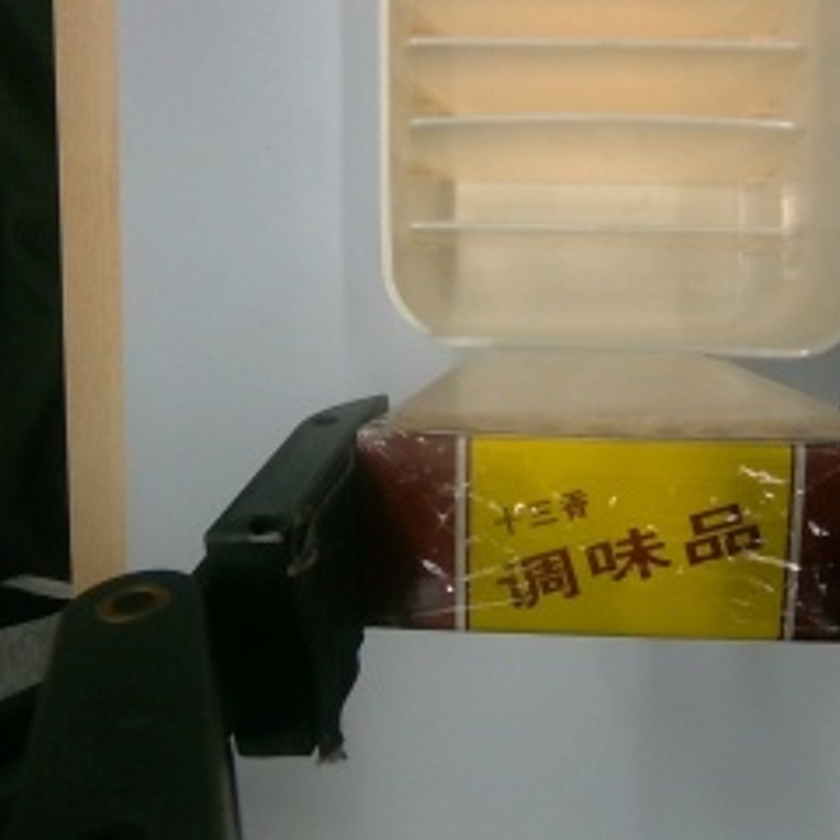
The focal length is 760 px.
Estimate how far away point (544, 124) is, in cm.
23.5
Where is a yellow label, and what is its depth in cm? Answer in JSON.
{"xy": [631, 533], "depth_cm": 8.2}
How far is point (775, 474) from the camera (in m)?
0.081
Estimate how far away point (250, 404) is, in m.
0.305
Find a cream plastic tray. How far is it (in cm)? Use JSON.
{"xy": [635, 138], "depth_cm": 24.7}
